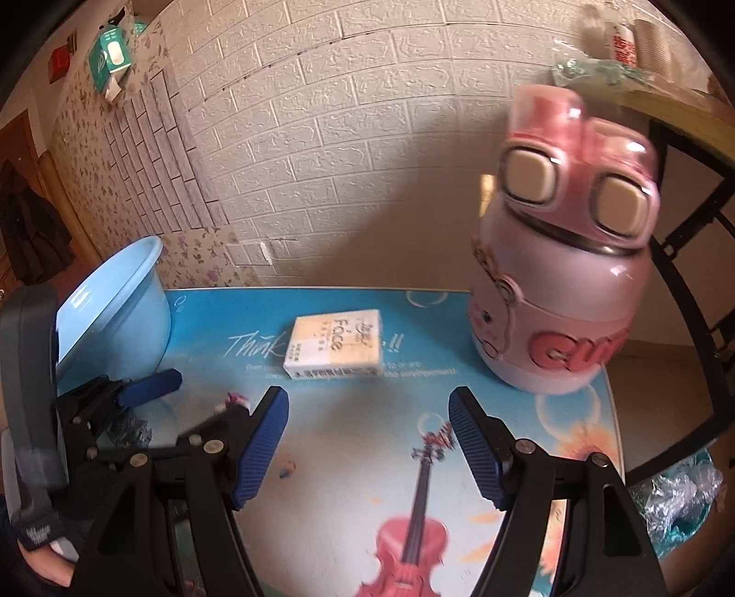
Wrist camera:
1. How far apart are the surface at column 169, row 453 and the surface at column 380, row 537 in real space, point to point?
10.6 cm
2. How far apart are the surface at column 419, row 554 and the surface at column 534, row 239 in real space, point to point?
15.4 cm
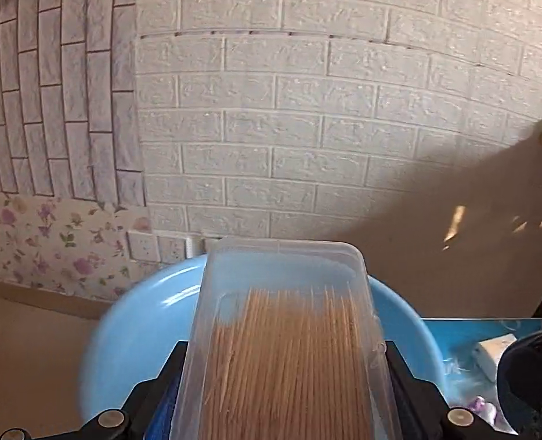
3. How far apart are the surface at column 174, row 134 and the surface at column 531, row 207 in real space, point to point?
85.1 cm
4. How far apart are the surface at column 131, row 9 and the surface at column 492, row 123 in real space, point to point?
78.1 cm
